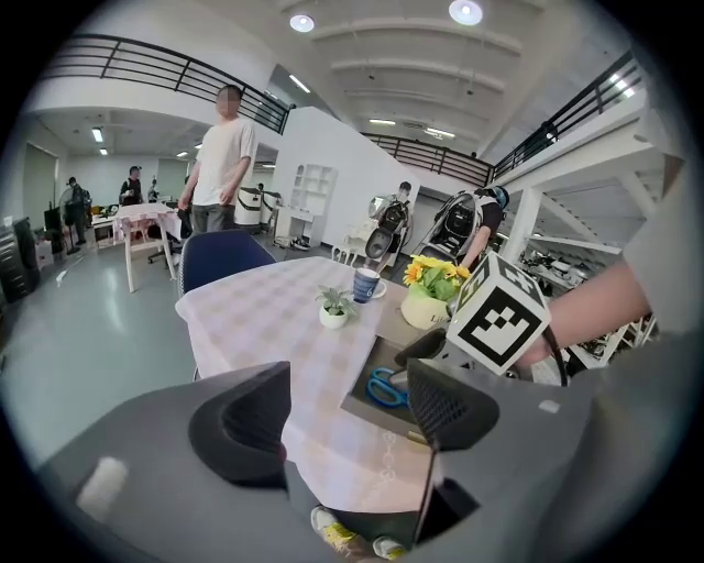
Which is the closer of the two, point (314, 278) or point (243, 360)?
point (243, 360)

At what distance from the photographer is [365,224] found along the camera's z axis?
11.039 feet

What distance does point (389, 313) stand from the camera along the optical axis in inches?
14.76

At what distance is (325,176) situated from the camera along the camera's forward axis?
336.1cm

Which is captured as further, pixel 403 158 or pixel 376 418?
pixel 403 158

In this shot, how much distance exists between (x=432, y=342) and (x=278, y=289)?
0.39 m

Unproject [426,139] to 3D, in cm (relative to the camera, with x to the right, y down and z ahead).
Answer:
(332.1, -621.4, 563.2)

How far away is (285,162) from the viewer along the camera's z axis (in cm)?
366.9

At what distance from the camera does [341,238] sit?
12.806 ft

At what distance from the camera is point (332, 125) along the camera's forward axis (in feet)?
10.00

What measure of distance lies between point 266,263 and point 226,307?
38.9 centimetres

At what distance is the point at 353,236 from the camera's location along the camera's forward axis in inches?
136.02

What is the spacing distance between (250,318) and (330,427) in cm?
25.0

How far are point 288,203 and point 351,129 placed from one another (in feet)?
7.69

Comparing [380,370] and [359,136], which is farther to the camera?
[359,136]

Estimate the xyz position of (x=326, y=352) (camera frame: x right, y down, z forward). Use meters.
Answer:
(-0.045, 0.132, 0.286)

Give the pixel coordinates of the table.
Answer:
(274, 315)

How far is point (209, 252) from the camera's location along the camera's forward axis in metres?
0.45
